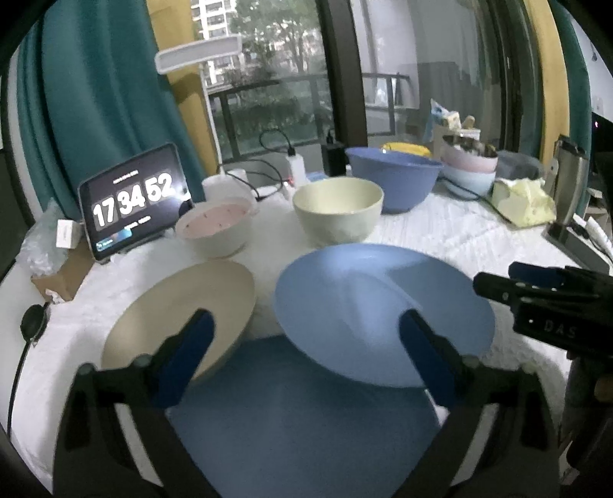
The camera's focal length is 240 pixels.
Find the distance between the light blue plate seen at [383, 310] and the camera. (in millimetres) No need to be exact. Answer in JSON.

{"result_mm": 210}

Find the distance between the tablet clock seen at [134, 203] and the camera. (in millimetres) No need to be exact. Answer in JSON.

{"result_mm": 372}

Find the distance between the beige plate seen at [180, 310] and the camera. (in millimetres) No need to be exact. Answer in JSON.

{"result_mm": 247}

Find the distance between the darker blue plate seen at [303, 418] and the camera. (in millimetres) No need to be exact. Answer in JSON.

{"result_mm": 142}

